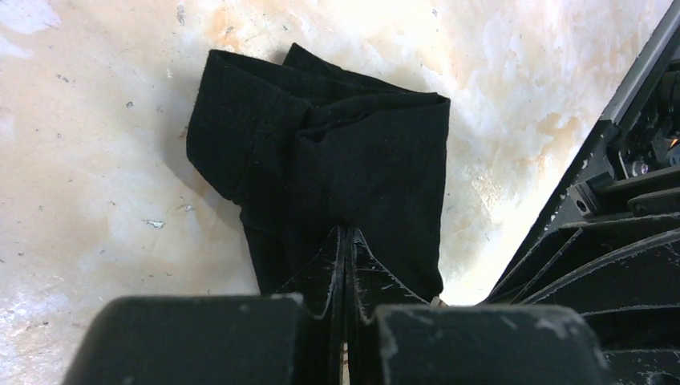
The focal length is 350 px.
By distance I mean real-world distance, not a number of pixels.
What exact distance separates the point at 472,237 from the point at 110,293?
0.181 m

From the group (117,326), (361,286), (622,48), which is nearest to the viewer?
(117,326)

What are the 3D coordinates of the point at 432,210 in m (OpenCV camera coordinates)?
(0.043, 0.009, 0.170)

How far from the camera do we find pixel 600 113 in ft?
0.884

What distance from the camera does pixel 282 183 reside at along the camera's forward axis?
0.134 meters

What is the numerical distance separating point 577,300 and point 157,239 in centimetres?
14.7

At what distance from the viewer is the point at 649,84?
289 millimetres

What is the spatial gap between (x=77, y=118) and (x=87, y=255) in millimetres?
43

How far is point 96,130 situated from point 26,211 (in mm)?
31

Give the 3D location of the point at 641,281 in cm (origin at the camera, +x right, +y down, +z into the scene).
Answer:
(8.8, 2.6, 10.2)

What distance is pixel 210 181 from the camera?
12.5 centimetres

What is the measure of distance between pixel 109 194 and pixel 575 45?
29.0 centimetres

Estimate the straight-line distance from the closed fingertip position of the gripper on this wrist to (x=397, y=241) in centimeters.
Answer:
2.8

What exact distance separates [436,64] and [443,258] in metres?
0.105

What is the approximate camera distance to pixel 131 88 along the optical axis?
0.364ft

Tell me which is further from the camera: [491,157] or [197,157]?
[491,157]

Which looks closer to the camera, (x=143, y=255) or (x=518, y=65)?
(x=143, y=255)

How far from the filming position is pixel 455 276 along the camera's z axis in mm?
203

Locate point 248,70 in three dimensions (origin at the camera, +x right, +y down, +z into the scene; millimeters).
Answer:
(-35, -44, 124)

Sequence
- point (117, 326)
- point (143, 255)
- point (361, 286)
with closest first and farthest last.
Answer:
point (117, 326)
point (361, 286)
point (143, 255)

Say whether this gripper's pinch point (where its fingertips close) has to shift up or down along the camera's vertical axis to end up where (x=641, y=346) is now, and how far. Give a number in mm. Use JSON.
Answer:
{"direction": "down", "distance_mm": 29}

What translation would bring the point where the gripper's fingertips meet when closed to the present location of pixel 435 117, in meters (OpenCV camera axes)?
(0.041, -0.054, 0.010)

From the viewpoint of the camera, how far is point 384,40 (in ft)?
0.520

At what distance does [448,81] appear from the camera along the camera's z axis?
18.2 cm

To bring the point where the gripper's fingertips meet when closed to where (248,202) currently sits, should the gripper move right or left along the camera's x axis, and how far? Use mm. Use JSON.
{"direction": "left", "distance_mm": 36}

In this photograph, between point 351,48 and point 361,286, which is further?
point 351,48

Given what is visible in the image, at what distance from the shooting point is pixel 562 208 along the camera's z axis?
25.4cm
